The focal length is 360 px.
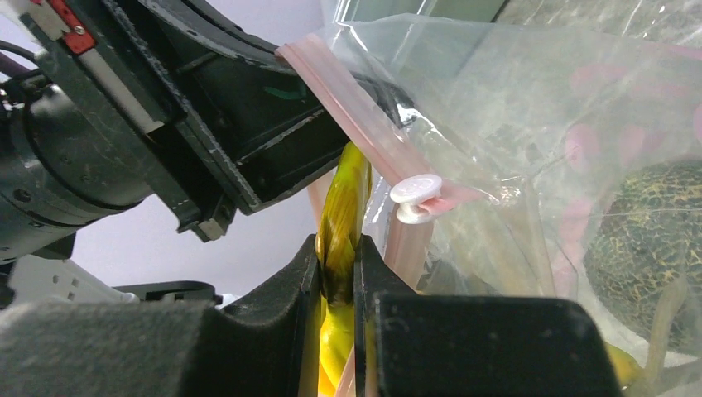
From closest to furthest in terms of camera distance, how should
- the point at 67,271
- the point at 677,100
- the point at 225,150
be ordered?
the point at 225,150 → the point at 67,271 → the point at 677,100

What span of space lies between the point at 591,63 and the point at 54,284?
1.654 feet

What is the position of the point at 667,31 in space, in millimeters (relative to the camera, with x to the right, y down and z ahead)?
(265, -141, 304)

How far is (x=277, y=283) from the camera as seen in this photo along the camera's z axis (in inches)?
3.59

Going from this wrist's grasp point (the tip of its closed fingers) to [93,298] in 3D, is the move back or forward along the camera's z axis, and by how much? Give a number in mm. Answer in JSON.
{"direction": "forward", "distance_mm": 134}

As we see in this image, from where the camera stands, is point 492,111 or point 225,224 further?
point 492,111

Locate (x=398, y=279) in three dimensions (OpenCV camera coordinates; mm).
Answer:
(11, 22, 95)

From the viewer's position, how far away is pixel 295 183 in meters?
0.156

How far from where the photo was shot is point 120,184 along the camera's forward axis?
14.3 centimetres

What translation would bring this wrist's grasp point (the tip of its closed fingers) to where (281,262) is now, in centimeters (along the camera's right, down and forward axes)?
(-14.5, 11.2, 56.6)

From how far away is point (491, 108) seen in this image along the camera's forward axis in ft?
1.614

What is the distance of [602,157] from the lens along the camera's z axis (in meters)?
0.354

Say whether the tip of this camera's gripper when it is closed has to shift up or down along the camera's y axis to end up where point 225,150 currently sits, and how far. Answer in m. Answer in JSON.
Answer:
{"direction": "up", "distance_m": 0.037}

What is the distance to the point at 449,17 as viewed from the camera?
48.1 cm

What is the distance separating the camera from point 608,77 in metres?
0.350

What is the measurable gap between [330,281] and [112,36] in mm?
103

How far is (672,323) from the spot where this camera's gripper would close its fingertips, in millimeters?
240

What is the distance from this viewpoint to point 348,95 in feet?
0.439

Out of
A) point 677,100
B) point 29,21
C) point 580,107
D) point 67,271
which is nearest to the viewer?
point 29,21

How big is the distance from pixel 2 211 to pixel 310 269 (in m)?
0.135

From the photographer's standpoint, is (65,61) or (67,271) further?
(67,271)

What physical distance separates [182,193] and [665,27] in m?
0.400

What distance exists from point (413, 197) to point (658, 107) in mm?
316

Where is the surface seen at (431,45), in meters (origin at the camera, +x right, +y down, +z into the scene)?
(0.105, -0.213, 0.505)

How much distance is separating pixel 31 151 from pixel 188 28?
7.7 centimetres

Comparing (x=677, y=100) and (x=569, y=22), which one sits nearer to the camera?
(x=677, y=100)

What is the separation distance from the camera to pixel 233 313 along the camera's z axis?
0.069 metres
